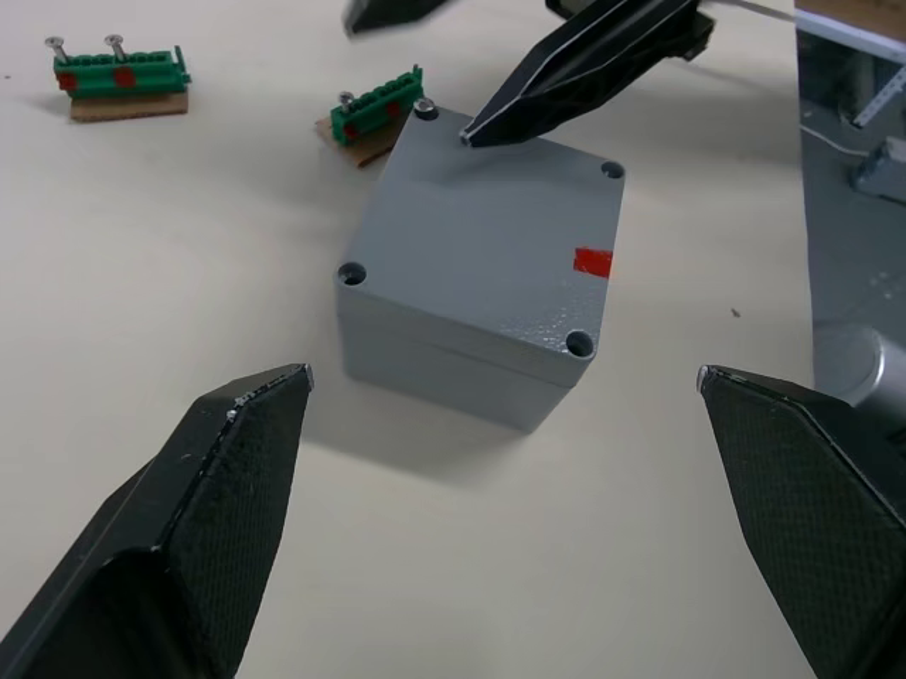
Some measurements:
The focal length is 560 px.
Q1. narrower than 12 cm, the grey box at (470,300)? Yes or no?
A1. Yes

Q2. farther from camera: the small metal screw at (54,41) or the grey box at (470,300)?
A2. The small metal screw

